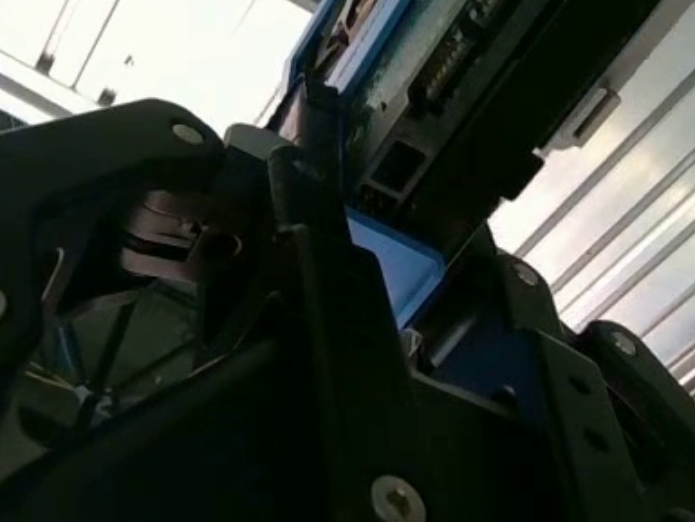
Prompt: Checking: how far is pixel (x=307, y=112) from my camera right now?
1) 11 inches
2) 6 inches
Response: 2

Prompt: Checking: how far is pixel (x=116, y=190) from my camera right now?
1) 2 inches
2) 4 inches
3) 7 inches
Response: 2

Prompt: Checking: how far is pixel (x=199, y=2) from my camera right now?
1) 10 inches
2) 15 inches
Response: 2

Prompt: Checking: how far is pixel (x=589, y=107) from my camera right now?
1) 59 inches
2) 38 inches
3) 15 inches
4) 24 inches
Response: 3

